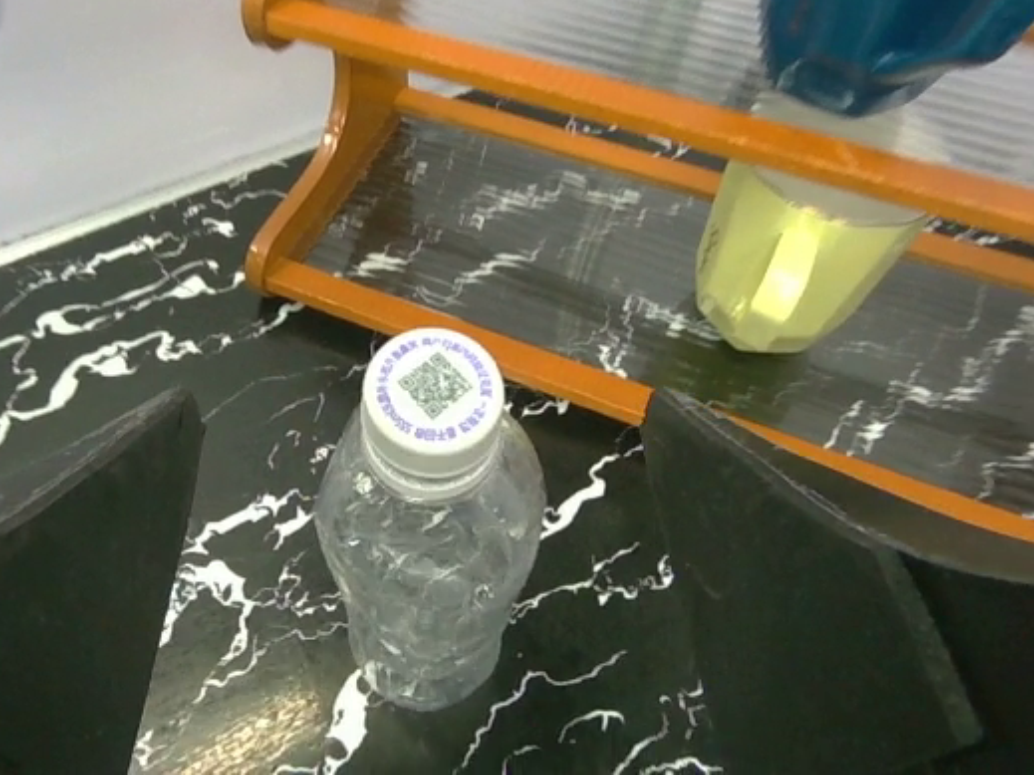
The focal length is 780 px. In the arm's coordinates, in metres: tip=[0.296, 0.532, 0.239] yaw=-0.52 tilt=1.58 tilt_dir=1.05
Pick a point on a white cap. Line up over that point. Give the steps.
White cap: at (431, 385)
Where the gripper would land: (415, 454)
Error right in the picture: about 0.003 m
Error up in the picture: about 0.009 m
Picture right, in the arm's axes = (cos(yaw), sin(yaw)) = (cos(-0.52), sin(-0.52)) = (0.868, -0.497)
Picture up, in the arm's axes = (-sin(yaw), cos(yaw)) = (0.497, 0.868)
Move = error right * picture right + error up * picture up = 0.003 * (0.868, -0.497) + 0.009 * (0.497, 0.868) = (0.007, 0.006) m
New position = tip + move = (0.296, 0.532) + (0.007, 0.006) = (0.303, 0.538) m
Distance to move = sqrt(0.007^2 + 0.006^2) = 0.009 m
Lined up before the move (within 0.02 m)? 0.009 < 0.02, so yes
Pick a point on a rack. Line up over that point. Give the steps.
Rack: at (600, 38)
Where the gripper would land: (415, 454)
Error right in the picture: about 0.079 m
Error up in the picture: about 0.225 m
Picture right, in the arm's axes = (cos(yaw), sin(yaw)) = (cos(-0.52), sin(-0.52)) = (0.868, -0.497)
Picture up, in the arm's axes = (-sin(yaw), cos(yaw)) = (0.497, 0.868)
Move = error right * picture right + error up * picture up = 0.079 * (0.868, -0.497) + 0.225 * (0.497, 0.868) = (0.180, 0.156) m
New position = tip + move = (0.296, 0.532) + (0.180, 0.156) = (0.476, 0.688) m
Distance to move = sqrt(0.180^2 + 0.156^2) = 0.238 m
Lined up before the move (within 0.02 m)? 0.238 >= 0.02, so no
